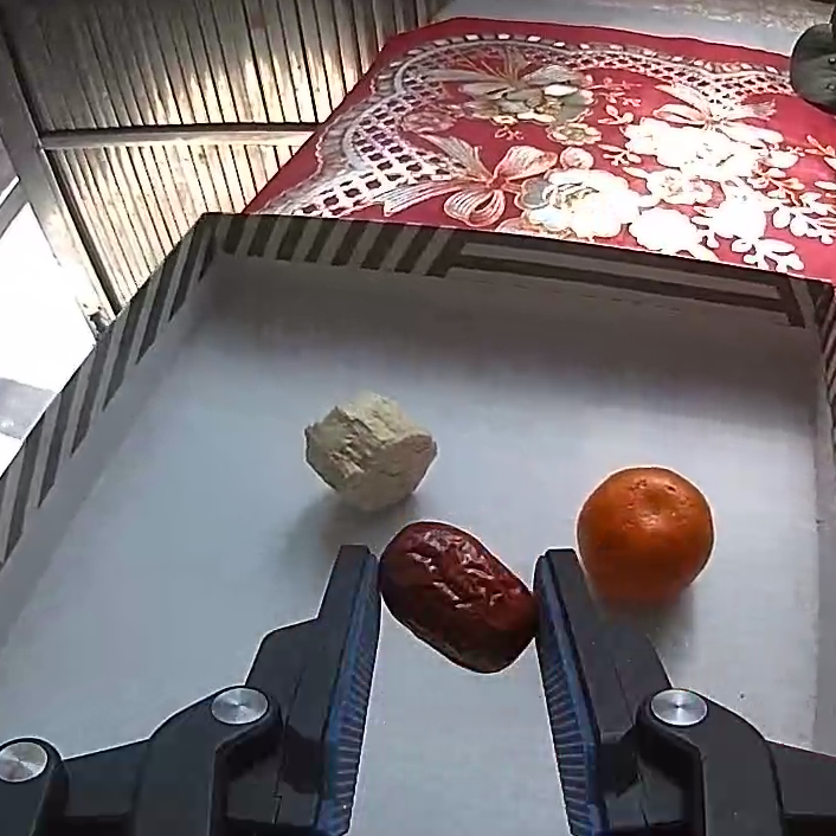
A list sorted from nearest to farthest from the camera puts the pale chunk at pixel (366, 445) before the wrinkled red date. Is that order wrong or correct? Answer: Wrong.
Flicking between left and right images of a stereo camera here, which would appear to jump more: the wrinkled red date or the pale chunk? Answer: The wrinkled red date.
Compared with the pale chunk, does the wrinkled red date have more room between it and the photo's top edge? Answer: Yes.
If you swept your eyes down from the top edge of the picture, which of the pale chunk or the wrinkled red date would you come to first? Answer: The pale chunk.
